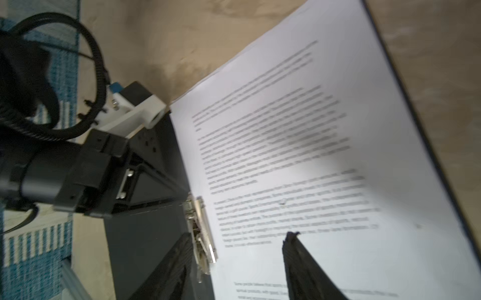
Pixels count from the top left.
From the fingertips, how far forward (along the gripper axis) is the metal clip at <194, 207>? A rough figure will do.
It's 4 in.
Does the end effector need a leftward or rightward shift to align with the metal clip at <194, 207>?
Hmm, left.
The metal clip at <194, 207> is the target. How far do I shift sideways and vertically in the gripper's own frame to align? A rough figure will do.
Shift 2 in to the left and 3 in down.
